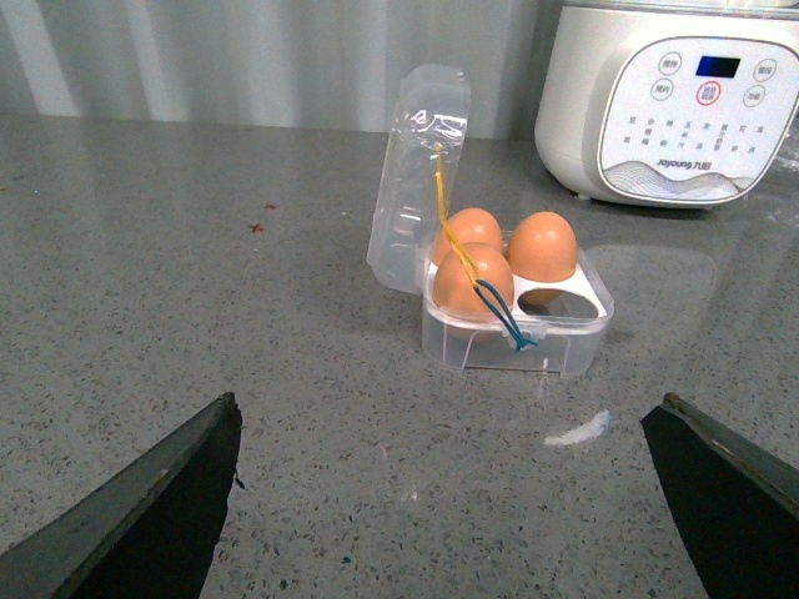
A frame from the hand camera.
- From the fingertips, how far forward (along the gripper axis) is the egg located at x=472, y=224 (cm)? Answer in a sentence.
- The along-axis distance from the fingertips to the egg located at x=472, y=224 works out to 19.3 cm.
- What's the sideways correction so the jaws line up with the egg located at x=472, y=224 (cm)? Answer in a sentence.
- The left/right displacement of the egg located at x=472, y=224 relative to the tool tip is 3.4 cm to the right.
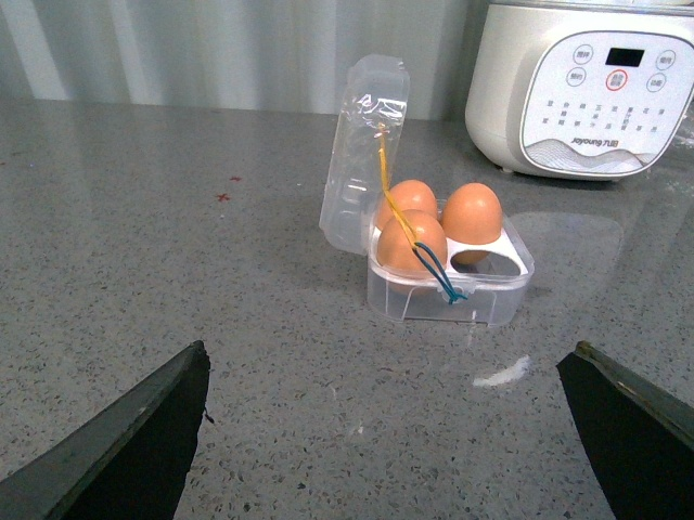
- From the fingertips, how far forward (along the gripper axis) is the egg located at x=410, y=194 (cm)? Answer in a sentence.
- The along-axis distance from the fingertips to the egg located at x=410, y=194 works out to 19.2 cm.
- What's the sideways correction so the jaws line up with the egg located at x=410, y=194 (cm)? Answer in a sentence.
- The left/right displacement of the egg located at x=410, y=194 relative to the tool tip is 3.3 cm to the right.
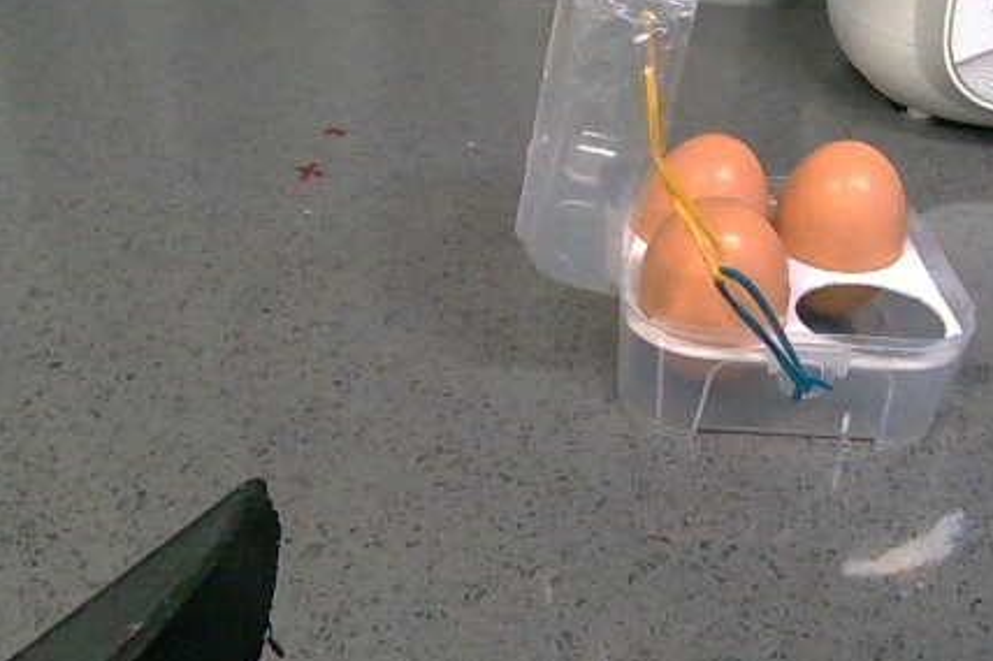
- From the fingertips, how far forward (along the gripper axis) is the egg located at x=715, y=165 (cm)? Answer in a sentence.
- The along-axis distance from the fingertips to the egg located at x=715, y=165 works out to 19.2 cm.
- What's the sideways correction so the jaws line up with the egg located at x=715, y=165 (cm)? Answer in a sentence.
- The left/right displacement of the egg located at x=715, y=165 relative to the tool tip is 3.6 cm to the right.
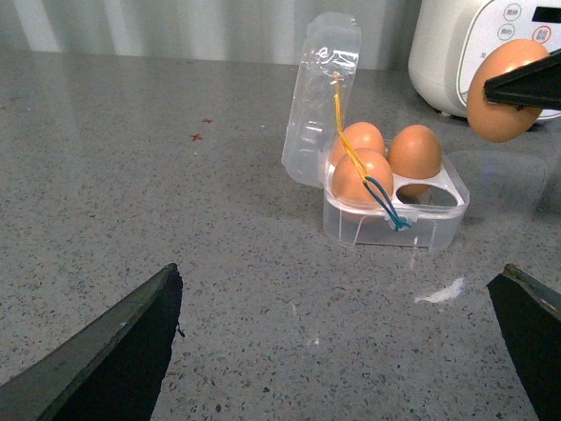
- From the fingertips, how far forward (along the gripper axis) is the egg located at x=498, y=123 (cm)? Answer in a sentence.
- The along-axis distance from the fingertips to the egg located at x=498, y=123 works out to 12.8 cm.
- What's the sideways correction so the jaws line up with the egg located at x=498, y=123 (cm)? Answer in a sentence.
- The left/right displacement of the egg located at x=498, y=123 relative to the tool tip is 10.2 cm to the right.
